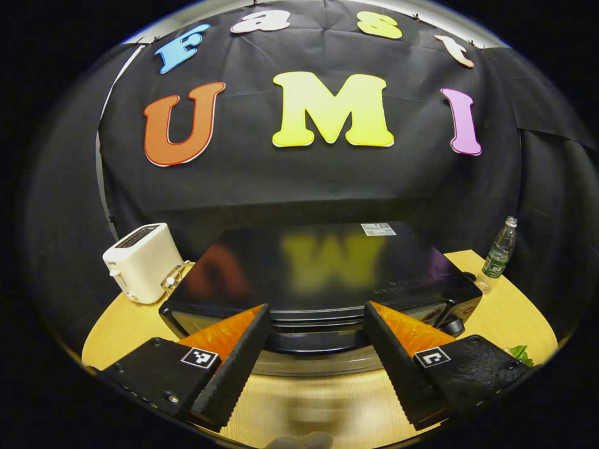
<question>Locate the closed electric oven with one point. (Use 'skip' if it's out of view.)</question>
<answer>(322, 280)</answer>
<question>Can you tell how far the spot at pixel (213, 217) is from the camera?</question>
<answer>51.2 cm</answer>
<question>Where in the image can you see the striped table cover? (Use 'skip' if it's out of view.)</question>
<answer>skip</answer>
<question>How long would a straight line from the spot at pixel (242, 130) to the spot at pixel (304, 127) be?</question>
<answer>15.6 cm</answer>
